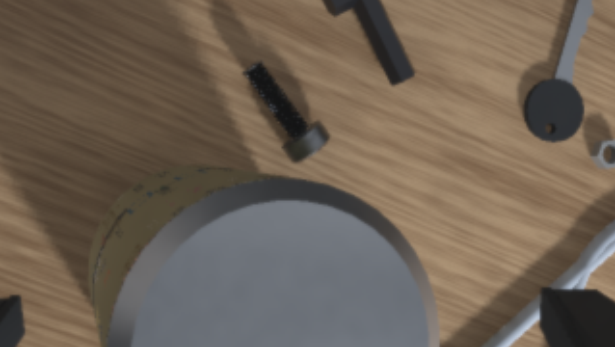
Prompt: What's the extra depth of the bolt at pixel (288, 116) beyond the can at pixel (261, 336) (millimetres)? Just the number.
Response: 115

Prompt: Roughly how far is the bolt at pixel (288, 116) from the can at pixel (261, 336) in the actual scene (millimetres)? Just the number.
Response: 125

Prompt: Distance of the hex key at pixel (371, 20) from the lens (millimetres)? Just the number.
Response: 292

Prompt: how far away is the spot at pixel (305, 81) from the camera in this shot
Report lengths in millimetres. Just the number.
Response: 296

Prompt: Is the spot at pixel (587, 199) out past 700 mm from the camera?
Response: no

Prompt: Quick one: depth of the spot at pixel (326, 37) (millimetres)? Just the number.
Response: 297

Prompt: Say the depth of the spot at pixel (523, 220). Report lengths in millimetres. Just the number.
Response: 318

